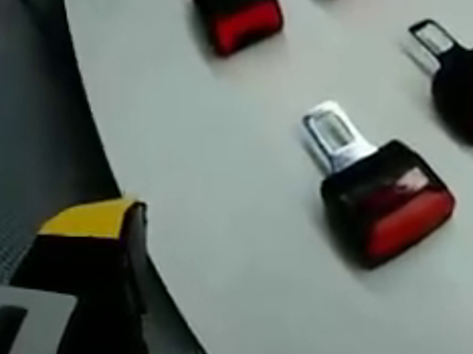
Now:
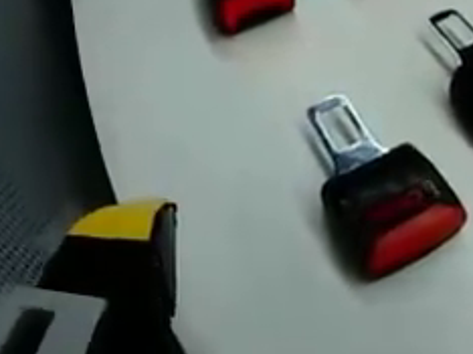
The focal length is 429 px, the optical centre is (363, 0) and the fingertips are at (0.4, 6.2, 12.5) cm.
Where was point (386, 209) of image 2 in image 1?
[380, 201]
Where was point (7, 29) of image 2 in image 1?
[12, 60]
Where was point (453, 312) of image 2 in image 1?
[450, 296]
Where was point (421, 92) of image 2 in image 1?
[405, 95]
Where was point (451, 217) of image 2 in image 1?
[441, 202]
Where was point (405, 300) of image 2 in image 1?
[403, 285]
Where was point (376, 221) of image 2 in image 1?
[372, 212]
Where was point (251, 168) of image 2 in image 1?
[253, 175]
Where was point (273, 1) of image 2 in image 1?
[264, 22]
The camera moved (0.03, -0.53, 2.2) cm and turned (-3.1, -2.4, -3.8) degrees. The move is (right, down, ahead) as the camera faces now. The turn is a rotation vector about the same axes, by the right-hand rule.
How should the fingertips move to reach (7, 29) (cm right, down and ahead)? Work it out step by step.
In image 1: (12, 60)
Lens distortion: large, but it mostly cancels out here
Without the rotation = (12, 60) rotated by (3.1, 2.4, 3.8) degrees = (40, 13)
Shift in x = 40 - 7 = 33 px
Pixels from centre = 40 - 363 = -323 px
Depth = (focal length · move right - pixels from centre · move ahead) / shift = (429 · 0.03 - (-323) · 2.2) / 33 = (12.87 - (-710.6)) / 33 = 723.47 / 33 = 21.9 cm
Right of the camera ≈ -24.5 cm
Down from the camera ≈ 2.0 cm
Offset = (right, down, depth) - fingertips = (-24.5, 2.0, 21.9) - (0.4, 6.2, 12.5) = (-24.9, -4.2, 9.4) cm
If I closed now, would that point be between the fingertips? no
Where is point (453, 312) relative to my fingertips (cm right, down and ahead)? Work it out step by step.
In image 1: (450, 296)
Lens distortion: too large to triangulate
Depth by eye ≈ 15.1 cm
Right of the camera ≈ 4.0 cm
Down from the camera ≈ 13.9 cm
Offset = (right, down, depth) - fingertips = (4.0, 13.9, 15.1) - (0.4, 6.2, 12.5) = (3.6, 7.7, 2.6) cm
If I closed now, would that point be between the fingertips? no
